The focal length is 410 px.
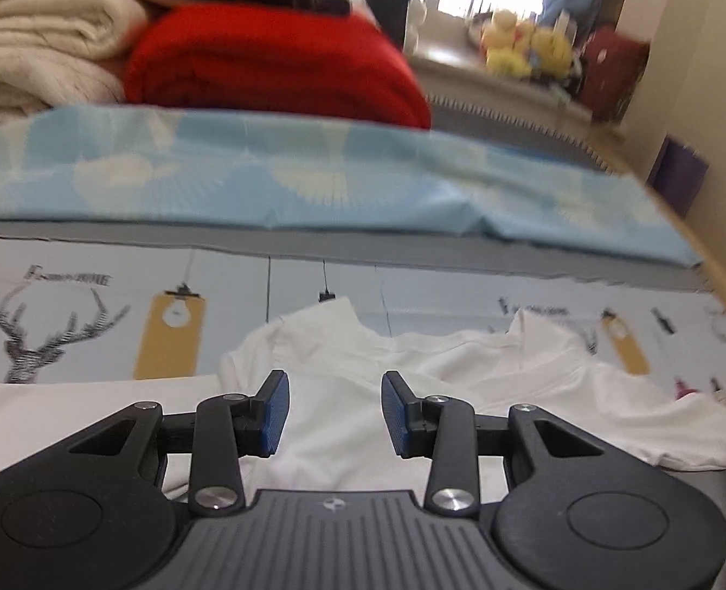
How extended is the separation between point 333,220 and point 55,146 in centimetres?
49.3

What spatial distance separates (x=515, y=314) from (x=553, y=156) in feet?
2.474

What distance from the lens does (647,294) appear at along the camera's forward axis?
25.73 inches

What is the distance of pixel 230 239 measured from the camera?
1.657 ft

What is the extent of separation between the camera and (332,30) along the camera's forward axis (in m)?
0.606

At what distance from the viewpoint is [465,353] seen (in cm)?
45.1

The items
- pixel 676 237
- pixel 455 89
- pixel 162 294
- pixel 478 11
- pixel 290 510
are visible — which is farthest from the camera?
pixel 478 11

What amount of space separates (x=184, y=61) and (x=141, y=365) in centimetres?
49.8

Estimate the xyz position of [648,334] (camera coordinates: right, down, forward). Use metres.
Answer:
(0.485, 0.070, 0.562)

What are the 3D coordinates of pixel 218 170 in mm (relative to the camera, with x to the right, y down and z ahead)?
(-218, -189, 568)

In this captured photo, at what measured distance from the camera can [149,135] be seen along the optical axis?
0.573 m

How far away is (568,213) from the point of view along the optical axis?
77.9 centimetres

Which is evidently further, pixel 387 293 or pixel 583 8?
pixel 583 8

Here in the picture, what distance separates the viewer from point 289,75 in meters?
0.592

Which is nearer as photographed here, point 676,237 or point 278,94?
point 278,94

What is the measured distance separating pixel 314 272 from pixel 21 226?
0.442m

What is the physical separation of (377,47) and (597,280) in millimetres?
575

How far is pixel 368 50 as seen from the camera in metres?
0.618

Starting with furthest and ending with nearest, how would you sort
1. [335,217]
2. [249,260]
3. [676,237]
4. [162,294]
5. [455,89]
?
[455,89] > [676,237] > [335,217] > [249,260] > [162,294]

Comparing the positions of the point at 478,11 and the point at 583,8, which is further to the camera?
the point at 478,11

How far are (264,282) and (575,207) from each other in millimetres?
707

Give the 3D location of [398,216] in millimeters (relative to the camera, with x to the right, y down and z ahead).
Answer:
(54, -116, 598)

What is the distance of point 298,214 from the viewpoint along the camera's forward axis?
21.85 inches
